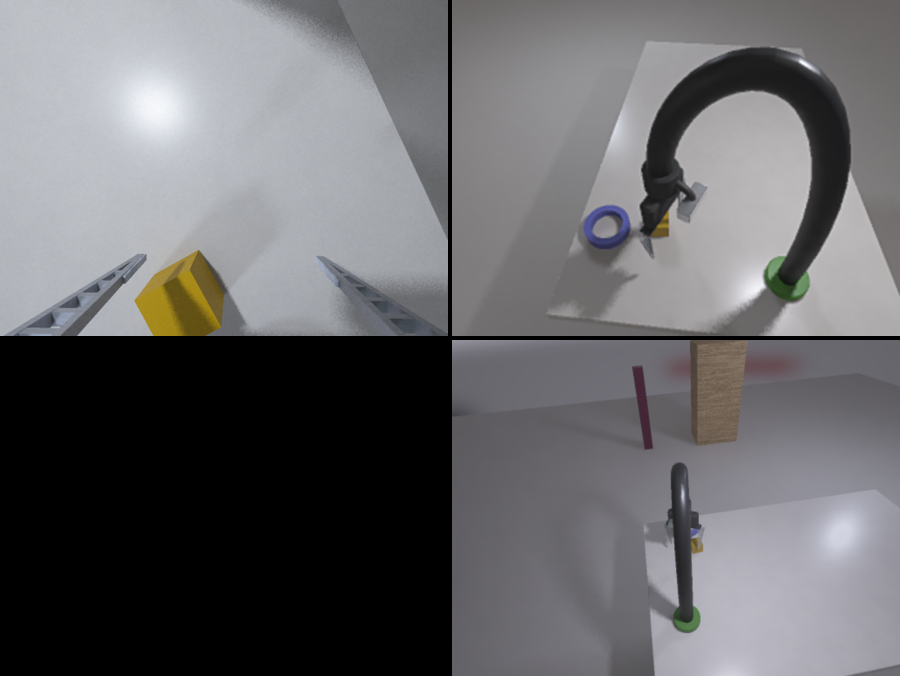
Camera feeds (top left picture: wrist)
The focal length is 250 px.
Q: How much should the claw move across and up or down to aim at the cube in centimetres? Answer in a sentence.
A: It needs 3.2 cm left and 3.4 cm down.
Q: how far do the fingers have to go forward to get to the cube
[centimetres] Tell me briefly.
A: Around 1.4 cm forward.
